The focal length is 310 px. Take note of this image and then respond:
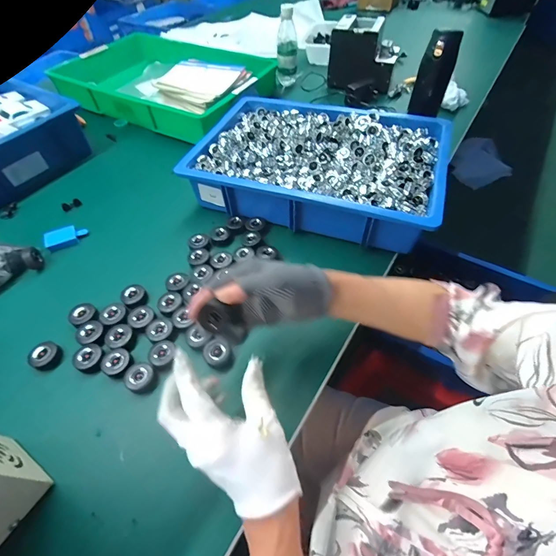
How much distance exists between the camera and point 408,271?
789mm

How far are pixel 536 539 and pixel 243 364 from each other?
0.328 metres

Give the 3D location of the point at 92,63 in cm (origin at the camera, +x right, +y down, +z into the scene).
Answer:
(-53.3, -61.6, 89.2)

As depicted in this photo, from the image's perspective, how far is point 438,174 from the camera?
1.636 feet

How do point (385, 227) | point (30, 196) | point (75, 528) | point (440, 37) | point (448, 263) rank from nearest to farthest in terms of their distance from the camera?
point (75, 528) → point (385, 227) → point (440, 37) → point (30, 196) → point (448, 263)

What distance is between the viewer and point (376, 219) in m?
0.462

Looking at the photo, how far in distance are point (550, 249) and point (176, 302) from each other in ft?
6.052

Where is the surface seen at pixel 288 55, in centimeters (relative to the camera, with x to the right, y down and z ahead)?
(3.0, -60.9, 85.3)

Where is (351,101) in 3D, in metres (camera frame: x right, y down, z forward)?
(0.192, -0.461, 0.813)

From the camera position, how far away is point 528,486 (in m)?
0.211

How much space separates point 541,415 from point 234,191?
48.3 cm

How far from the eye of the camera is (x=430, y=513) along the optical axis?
0.856 feet

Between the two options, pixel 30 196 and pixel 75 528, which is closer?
pixel 75 528

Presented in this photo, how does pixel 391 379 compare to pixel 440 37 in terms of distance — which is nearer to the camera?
pixel 440 37

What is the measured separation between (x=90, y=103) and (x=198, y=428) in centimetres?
92.2

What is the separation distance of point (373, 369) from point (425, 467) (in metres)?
0.415

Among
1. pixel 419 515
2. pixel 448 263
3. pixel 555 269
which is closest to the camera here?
pixel 419 515

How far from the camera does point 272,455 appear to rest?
0.876 ft

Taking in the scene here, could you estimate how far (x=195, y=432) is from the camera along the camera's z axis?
10.52 inches

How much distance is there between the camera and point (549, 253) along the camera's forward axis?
5.059 ft

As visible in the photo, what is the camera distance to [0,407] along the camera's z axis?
39.1 cm

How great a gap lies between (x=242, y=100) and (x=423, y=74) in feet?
1.249

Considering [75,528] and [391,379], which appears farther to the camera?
[391,379]
